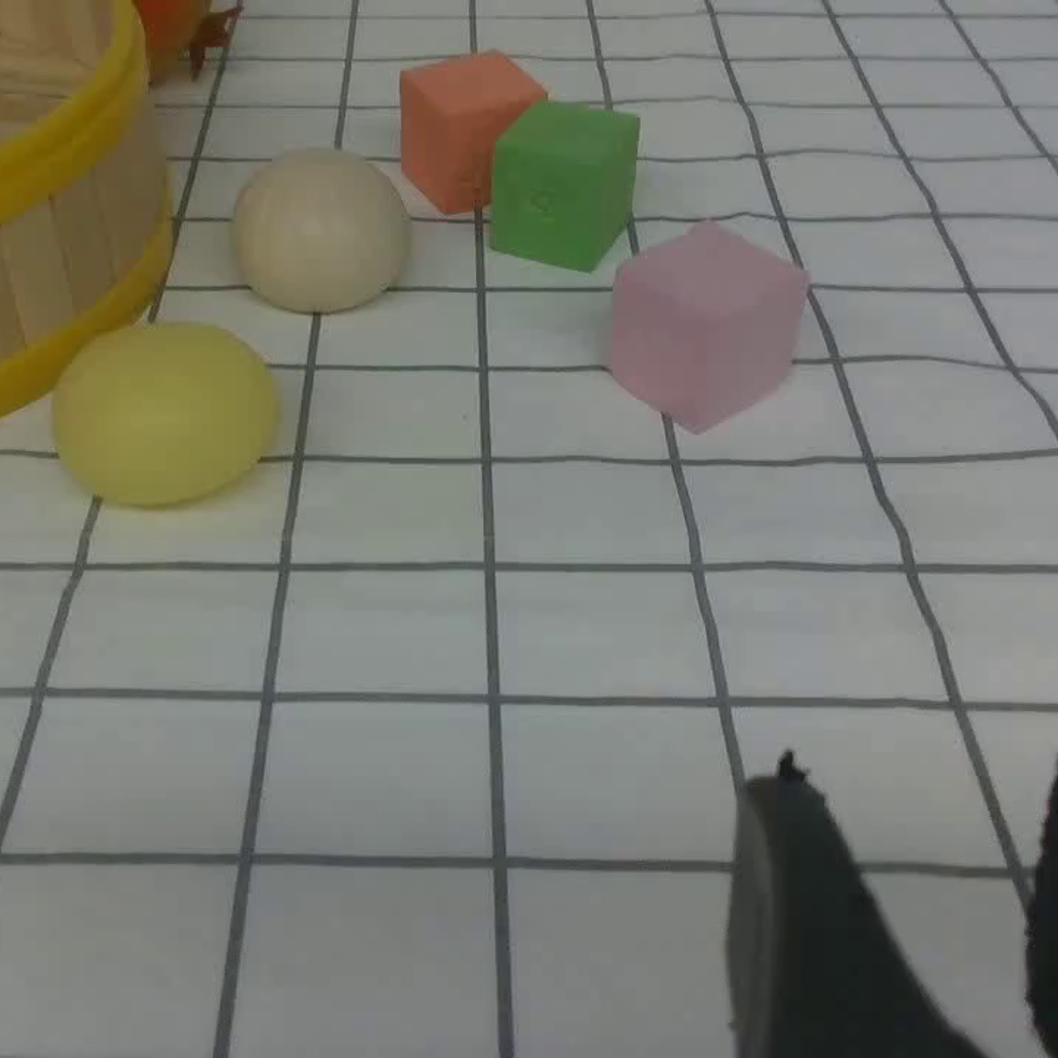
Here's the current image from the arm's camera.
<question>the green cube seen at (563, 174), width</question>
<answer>42mm</answer>
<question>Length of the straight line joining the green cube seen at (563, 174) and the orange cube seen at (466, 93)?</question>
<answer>45mm</answer>
